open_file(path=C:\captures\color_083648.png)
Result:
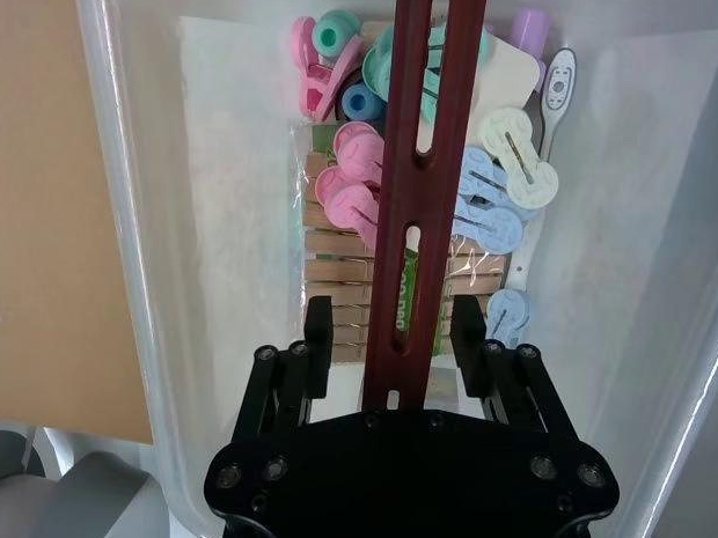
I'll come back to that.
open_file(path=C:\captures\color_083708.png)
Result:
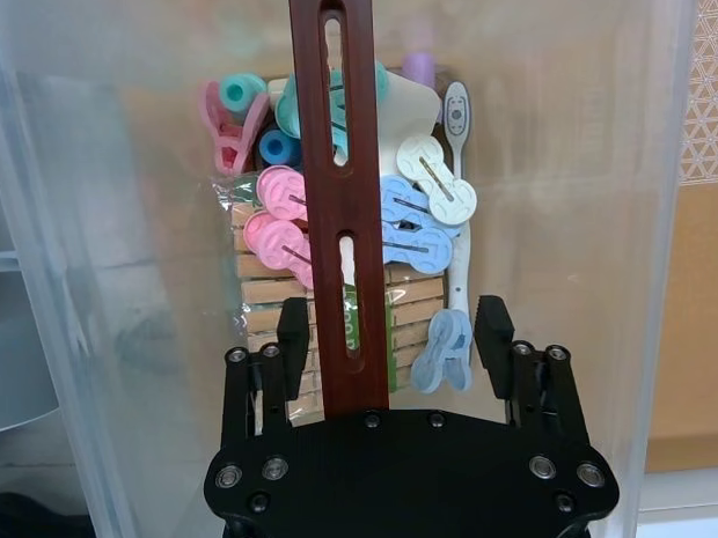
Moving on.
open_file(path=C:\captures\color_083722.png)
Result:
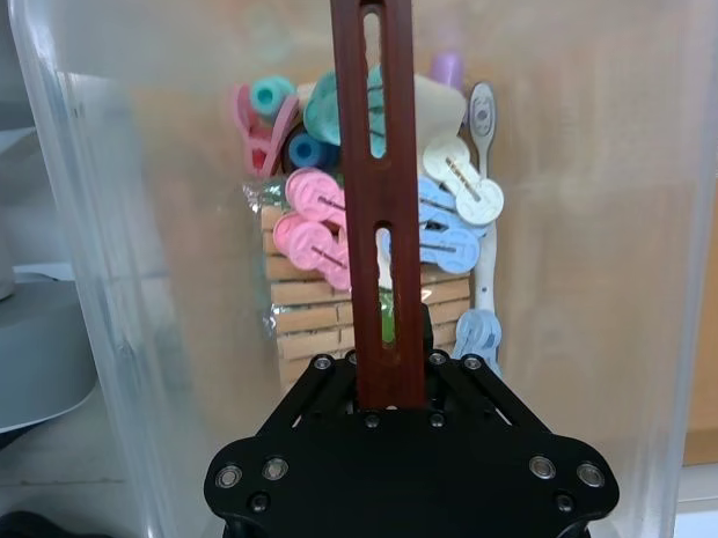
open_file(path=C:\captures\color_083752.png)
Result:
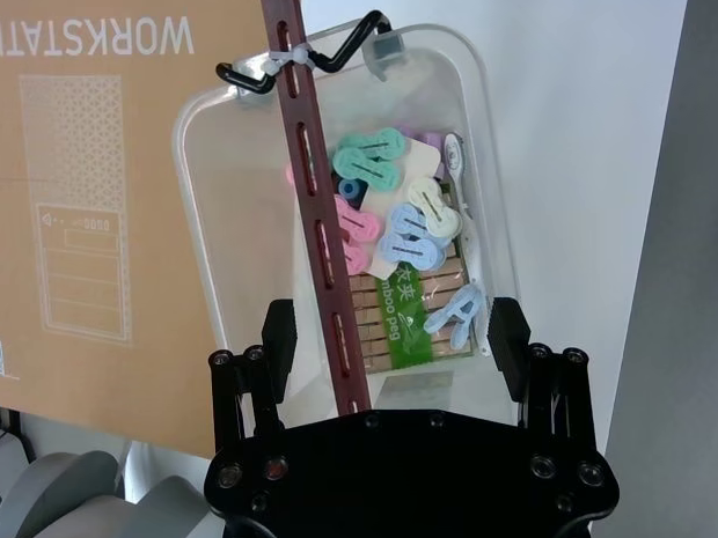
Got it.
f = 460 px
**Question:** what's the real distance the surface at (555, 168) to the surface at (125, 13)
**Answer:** Roughly 476 mm.

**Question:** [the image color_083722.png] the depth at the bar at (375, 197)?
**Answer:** Roughly 127 mm.

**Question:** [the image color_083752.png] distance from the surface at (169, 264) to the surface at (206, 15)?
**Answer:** Roughly 273 mm.

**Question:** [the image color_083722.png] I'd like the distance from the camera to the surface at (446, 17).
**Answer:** Roughly 273 mm.

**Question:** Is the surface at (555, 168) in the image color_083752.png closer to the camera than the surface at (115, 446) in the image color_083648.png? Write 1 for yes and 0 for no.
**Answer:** 1

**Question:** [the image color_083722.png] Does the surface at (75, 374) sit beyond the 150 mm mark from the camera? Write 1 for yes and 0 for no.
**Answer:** 1

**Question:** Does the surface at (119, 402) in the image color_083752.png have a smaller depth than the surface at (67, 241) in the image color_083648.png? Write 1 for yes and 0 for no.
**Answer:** 0

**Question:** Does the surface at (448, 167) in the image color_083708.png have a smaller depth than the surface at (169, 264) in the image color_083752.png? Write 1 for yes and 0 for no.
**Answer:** 1

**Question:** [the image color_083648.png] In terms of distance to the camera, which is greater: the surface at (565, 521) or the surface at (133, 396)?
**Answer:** The surface at (133, 396).

